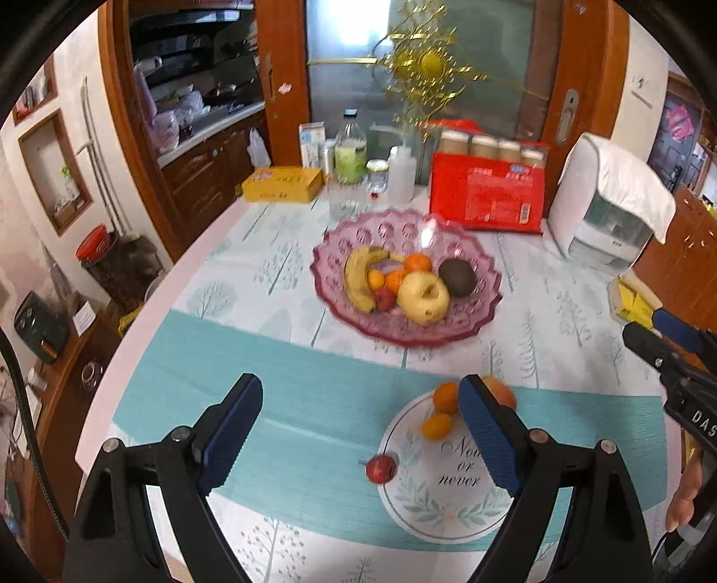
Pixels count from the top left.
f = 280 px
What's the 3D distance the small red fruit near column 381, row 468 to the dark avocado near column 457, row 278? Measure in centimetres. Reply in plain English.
As the crow flies, the small red fruit near column 381, row 468 to the dark avocado near column 457, row 278 is 26.1 cm.
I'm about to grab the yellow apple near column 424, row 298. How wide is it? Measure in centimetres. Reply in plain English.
The real-world width of the yellow apple near column 424, row 298 is close to 7.2 cm.
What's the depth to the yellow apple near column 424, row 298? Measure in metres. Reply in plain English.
The camera is separated from the yellow apple near column 424, row 298 by 0.349 m.
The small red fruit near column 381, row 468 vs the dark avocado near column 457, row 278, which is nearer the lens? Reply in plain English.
Between the small red fruit near column 381, row 468 and the dark avocado near column 457, row 278, the one more in the foreground is the small red fruit.
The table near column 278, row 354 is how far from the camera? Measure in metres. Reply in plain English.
The distance between the lens and the table near column 278, row 354 is 0.367 m.
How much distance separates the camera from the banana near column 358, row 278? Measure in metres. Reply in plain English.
The distance from the camera to the banana near column 358, row 278 is 0.383 m.
